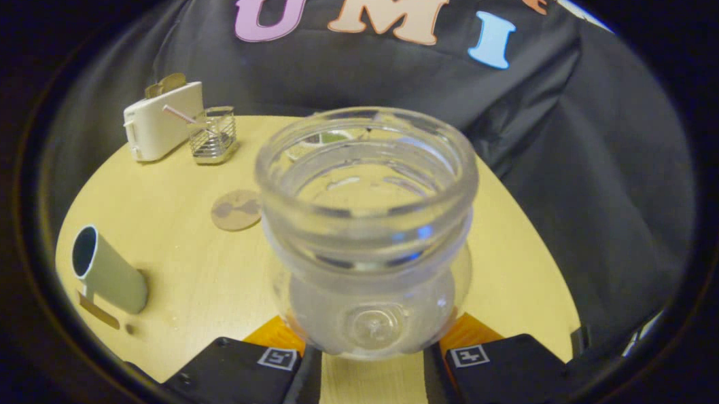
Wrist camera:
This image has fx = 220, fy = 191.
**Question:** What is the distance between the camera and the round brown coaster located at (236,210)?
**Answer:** 286 millimetres

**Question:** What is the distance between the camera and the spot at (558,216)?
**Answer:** 530 millimetres

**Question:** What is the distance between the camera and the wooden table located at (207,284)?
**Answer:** 200 millimetres

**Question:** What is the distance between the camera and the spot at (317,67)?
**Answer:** 592 millimetres

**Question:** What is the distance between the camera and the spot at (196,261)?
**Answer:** 217 millimetres

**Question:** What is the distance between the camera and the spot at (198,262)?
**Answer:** 217 millimetres

